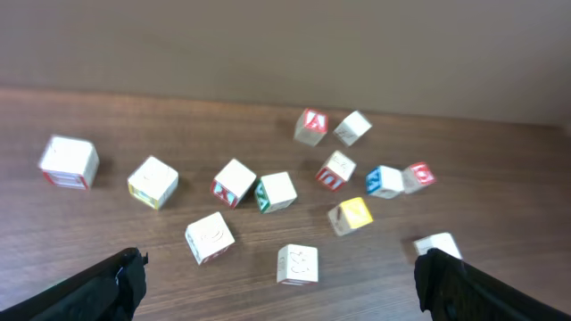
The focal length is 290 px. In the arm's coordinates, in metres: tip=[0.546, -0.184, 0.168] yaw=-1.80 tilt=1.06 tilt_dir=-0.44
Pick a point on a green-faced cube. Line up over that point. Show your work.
Green-faced cube: at (277, 195)
Spot straight below the gripper: (208, 311)
Gap right in the image ~ 0.047 m
Gap up in the image ~ 0.100 m
Image right, in the arm's axes = (cos(yaw), sin(yaw)) = (cos(-1.80), sin(-1.80)) = (-0.227, -0.974)
Image up, in the arm's axes = (-sin(yaw), cos(yaw)) = (0.974, -0.227)
Move = gap right * image right + gap up * image up = 0.047 * (-0.227, -0.974) + 0.100 * (0.974, -0.227) = (0.087, -0.068) m
Goal = tip + move = (0.546, -0.184) + (0.087, -0.068) = (0.633, -0.252) m
Length of the move = sqrt(0.087**2 + (-0.068)**2) = 0.110 m
Lined up already (within 0.02 m)? 0.110 >= 0.02, so no
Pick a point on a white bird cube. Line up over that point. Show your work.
White bird cube: at (68, 164)
Spot straight below the gripper: (208, 311)
Gap right in the image ~ -0.130 m
Gap up in the image ~ 0.098 m
Image right, in the arm's axes = (cos(yaw), sin(yaw)) = (cos(-1.80), sin(-1.80)) = (-0.227, -0.974)
Image up, in the arm's axes = (-sin(yaw), cos(yaw)) = (0.974, -0.227)
Move = gap right * image right + gap up * image up = -0.130 * (-0.227, -0.974) + 0.098 * (0.974, -0.227) = (0.125, 0.104) m
Goal = tip + move = (0.546, -0.184) + (0.125, 0.104) = (0.671, -0.080) m
Length of the move = sqrt(0.125**2 + 0.104**2) = 0.163 m
Lined up already (within 0.02 m)? 0.163 >= 0.02, so no
